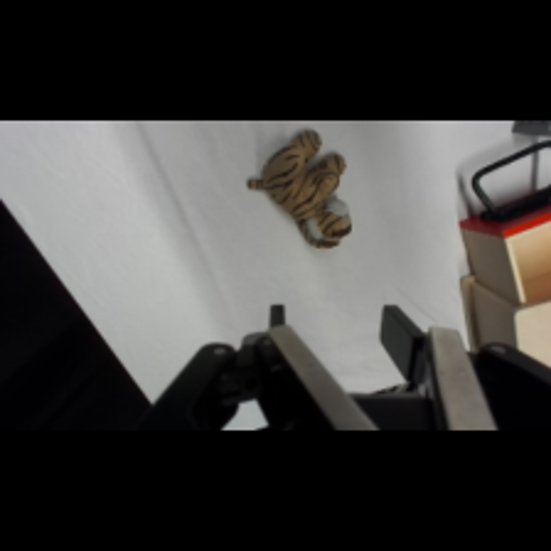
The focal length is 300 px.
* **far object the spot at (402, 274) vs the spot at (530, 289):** the spot at (402, 274)
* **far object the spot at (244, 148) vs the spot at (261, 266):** the spot at (261, 266)
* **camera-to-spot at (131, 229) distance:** 41 centimeters
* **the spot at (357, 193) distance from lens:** 39 centimeters
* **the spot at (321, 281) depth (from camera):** 44 centimeters
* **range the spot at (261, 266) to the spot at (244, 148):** 16 centimeters
